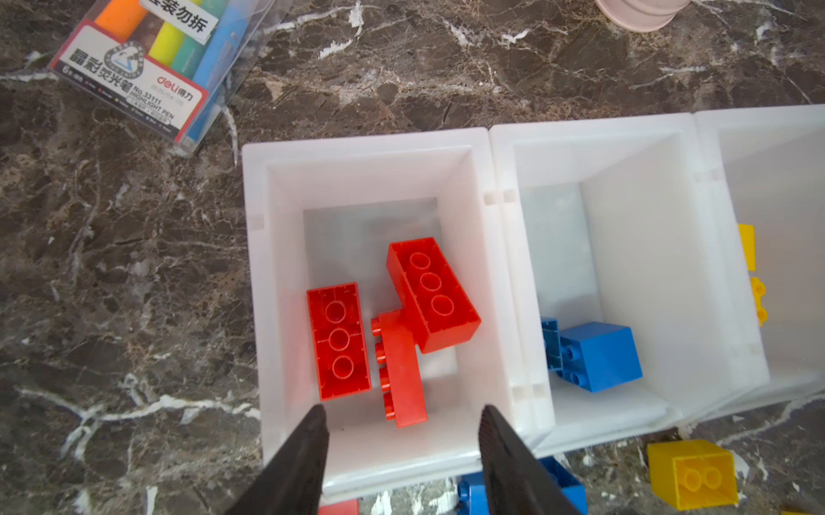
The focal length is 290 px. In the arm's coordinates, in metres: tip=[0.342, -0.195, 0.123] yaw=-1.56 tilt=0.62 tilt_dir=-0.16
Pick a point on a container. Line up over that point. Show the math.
Container: at (339, 197)
Going straight down, the gripper lands at: (382, 366)
Offset right in the image: about -0.029 m
Offset up in the image: about 0.100 m
Image right, in the arm's axes = (cos(yaw), sin(yaw)) = (cos(-1.56), sin(-1.56)) = (0.011, -1.000)
Image up, in the arm's axes = (-sin(yaw), cos(yaw)) = (1.000, 0.011)
Move = offset right * image right + offset up * image up = -0.029 * (0.011, -1.000) + 0.100 * (1.000, 0.011) = (0.100, 0.030) m
New position = tip + move = (0.342, -0.195) + (0.100, 0.030) = (0.442, -0.165) m
Distance to move = sqrt(0.100^2 + 0.030^2) = 0.104 m
Lined up to begin with (within 0.02 m)? 0.104 >= 0.02, so no
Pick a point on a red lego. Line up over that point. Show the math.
Red lego: at (342, 363)
Going straight down, the gripper lands at: (382, 366)
Offset right in the image: about -0.025 m
Offset up in the image: about 0.001 m
Image right, in the arm's axes = (cos(yaw), sin(yaw)) = (cos(-1.56), sin(-1.56)) = (0.011, -1.000)
Image up, in the arm's axes = (-sin(yaw), cos(yaw)) = (1.000, 0.011)
Move = offset right * image right + offset up * image up = -0.025 * (0.011, -1.000) + 0.001 * (1.000, 0.011) = (0.001, 0.025) m
New position = tip + move = (0.342, -0.195) + (0.001, 0.025) = (0.343, -0.170) m
Distance to move = sqrt(0.001^2 + 0.025^2) = 0.025 m
Lined up to begin with (within 0.02 m)? 0.025 >= 0.02, so no
